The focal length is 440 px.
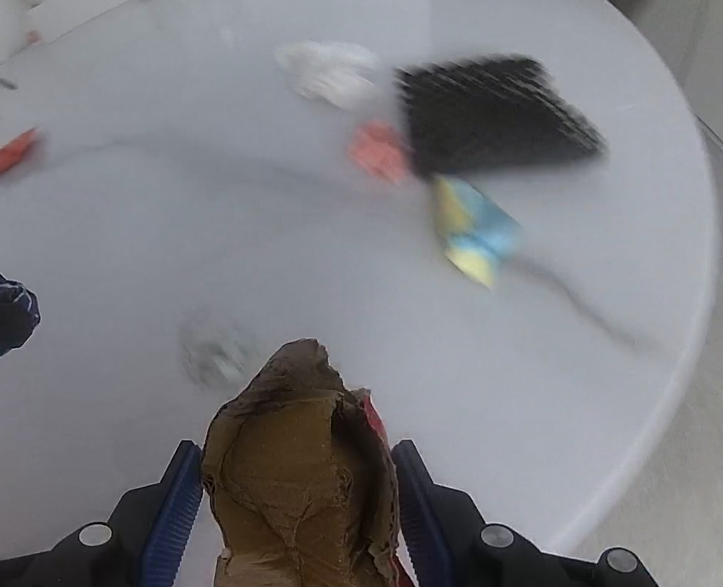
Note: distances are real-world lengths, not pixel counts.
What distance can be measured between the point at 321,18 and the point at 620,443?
463mm

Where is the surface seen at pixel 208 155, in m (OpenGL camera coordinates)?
(-0.113, 0.108, -0.312)

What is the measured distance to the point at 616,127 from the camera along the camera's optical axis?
29.5 centimetres

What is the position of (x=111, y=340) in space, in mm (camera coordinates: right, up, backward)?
(-154, -27, -241)

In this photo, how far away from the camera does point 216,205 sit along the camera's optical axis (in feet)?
0.935

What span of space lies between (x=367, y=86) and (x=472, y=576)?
319mm

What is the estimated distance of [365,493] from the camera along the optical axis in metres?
0.091

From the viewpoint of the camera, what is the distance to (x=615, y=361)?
8.22 inches

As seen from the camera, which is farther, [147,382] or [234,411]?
[147,382]

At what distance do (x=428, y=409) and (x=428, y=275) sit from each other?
0.074 m

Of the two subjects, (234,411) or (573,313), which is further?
(573,313)

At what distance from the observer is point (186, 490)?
9.1 centimetres

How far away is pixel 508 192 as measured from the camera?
266 mm

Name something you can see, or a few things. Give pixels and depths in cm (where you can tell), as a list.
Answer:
- round white table [619, 443]: 18.8 cm
- small silvery foil scrap [218, 351]: 23.0 cm
- yellow-and-blue wrapper [477, 228]: 22.8 cm
- black mesh basket [497, 114]
- orange wrapper [11, 151]: 35.1 cm
- pink scrap [377, 151]: 26.3 cm

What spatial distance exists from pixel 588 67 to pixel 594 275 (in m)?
0.242

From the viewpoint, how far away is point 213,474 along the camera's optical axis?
0.097 meters

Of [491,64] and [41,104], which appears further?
[41,104]

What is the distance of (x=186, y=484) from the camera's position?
91 millimetres
